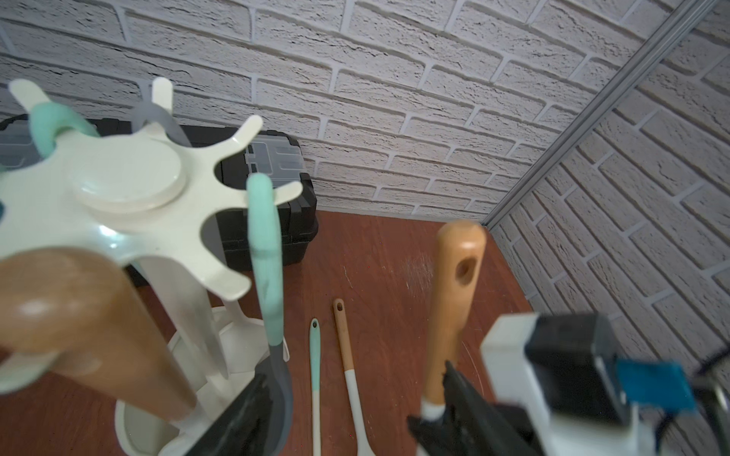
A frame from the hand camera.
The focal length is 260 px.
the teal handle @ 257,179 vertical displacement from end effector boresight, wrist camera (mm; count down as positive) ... -65
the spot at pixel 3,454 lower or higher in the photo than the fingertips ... lower
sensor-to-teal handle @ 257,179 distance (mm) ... 86
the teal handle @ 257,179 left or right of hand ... left
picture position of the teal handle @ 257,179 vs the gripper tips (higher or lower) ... higher
